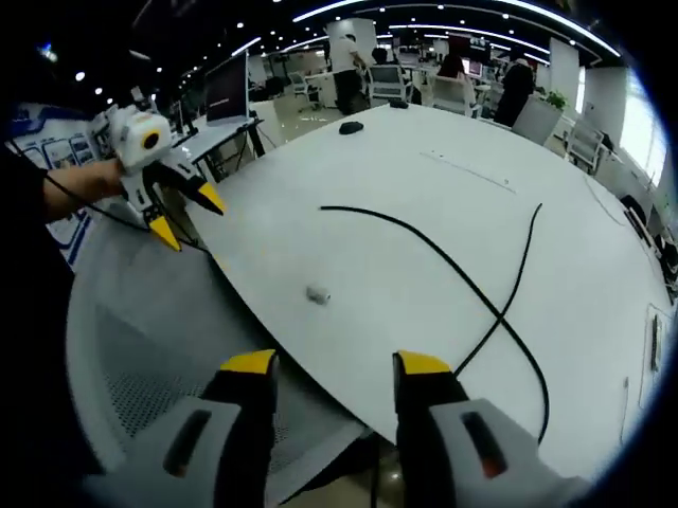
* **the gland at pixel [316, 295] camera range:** 311 millimeters
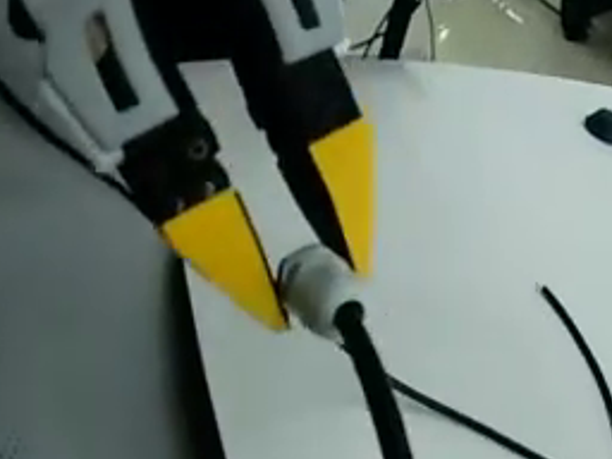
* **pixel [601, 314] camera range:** 401 millimeters
